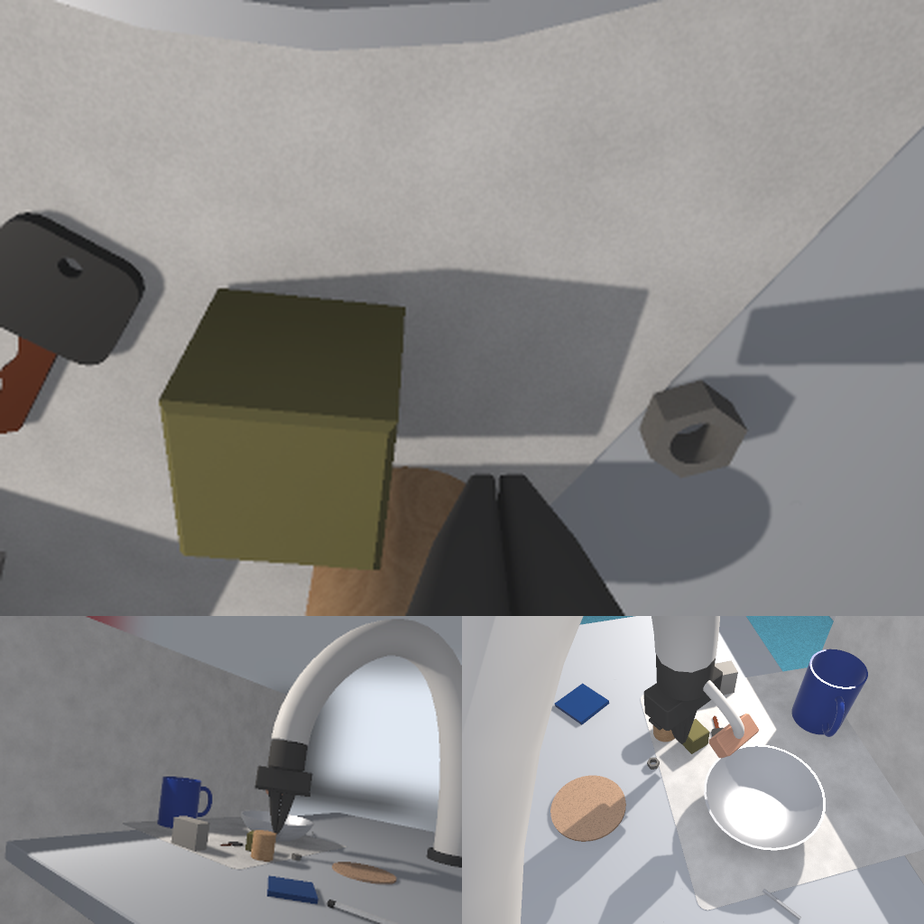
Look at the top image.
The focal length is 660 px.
Q: Left or right of the gripper: the key at x=52, y=308?
A: left
Q: tcp to the key at x=52, y=308 along the approach axis, how far
No need to be exact. Write numbers in words.
A: three centimetres
Q: Lateral offset direction of the nut at x=699, y=442 relative to the TCP: left or right?
A: right
Q: What is the remaining forward travel for the fingers to reach the nut at x=699, y=442? No need to be exact. Write numbers in words.
A: three centimetres
